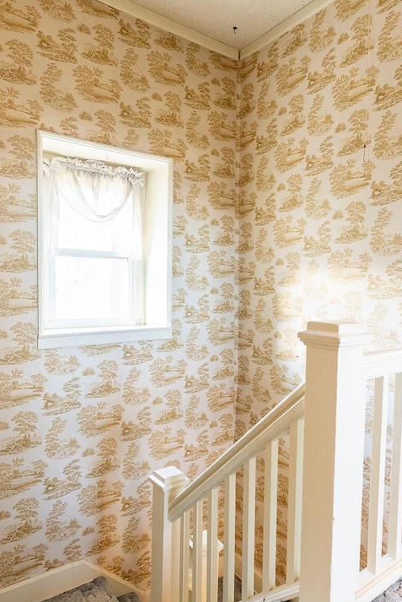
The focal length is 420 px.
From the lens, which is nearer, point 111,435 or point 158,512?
point 158,512

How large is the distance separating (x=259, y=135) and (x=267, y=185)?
1.33 ft

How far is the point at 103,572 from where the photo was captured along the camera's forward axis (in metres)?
2.75

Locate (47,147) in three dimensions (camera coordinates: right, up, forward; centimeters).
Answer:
(-96, 95, 271)

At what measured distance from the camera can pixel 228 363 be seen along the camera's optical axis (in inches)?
132

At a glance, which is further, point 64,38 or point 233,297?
point 233,297

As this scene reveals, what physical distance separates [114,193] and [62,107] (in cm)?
62

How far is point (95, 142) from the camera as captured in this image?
2.67 m

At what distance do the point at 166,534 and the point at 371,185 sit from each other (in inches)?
82.5

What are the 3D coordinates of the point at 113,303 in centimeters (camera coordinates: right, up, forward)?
(-63, -2, 306)

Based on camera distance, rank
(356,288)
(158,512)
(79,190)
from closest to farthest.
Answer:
(158,512)
(356,288)
(79,190)

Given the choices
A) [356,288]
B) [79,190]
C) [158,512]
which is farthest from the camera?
[79,190]

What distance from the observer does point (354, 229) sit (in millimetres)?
2444

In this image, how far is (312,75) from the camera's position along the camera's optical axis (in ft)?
8.92

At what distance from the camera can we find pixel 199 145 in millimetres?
3137

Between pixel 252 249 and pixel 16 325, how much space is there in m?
1.75

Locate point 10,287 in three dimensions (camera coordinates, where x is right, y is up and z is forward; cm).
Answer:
(-106, 8, 241)

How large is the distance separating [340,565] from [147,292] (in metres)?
2.33

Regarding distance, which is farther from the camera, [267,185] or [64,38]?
[267,185]

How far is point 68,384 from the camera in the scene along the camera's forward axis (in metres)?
2.62

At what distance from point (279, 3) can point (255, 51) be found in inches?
18.7

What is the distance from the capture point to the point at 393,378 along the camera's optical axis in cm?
228

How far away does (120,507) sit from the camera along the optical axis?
284 centimetres
